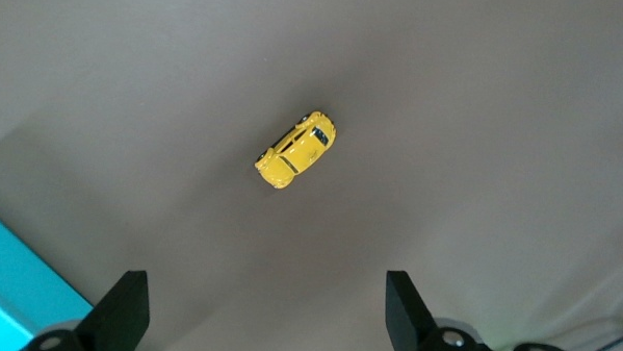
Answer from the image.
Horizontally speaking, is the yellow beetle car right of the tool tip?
yes
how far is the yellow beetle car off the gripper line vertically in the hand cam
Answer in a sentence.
The gripper's vertical error to the yellow beetle car, expressed in its own frame, is 1.0 cm up.
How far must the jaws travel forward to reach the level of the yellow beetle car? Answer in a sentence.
Ignoring sideways offset, the yellow beetle car is ahead of the fingertips along the approach axis by 30.4 cm.
